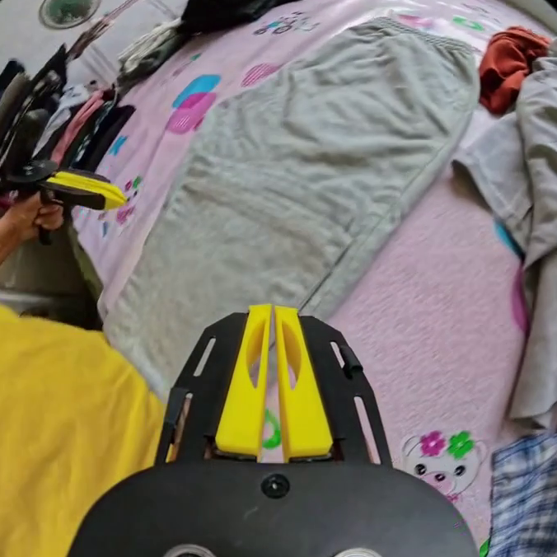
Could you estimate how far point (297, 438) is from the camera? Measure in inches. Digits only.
2.2
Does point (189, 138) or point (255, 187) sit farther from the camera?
point (189, 138)
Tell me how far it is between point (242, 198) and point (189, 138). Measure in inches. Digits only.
9.9
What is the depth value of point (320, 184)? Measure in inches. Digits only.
10.5
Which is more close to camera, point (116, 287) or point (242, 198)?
point (242, 198)
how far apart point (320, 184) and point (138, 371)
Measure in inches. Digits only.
14.4
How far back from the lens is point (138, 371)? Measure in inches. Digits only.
11.6
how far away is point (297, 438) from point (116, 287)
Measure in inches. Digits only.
17.5
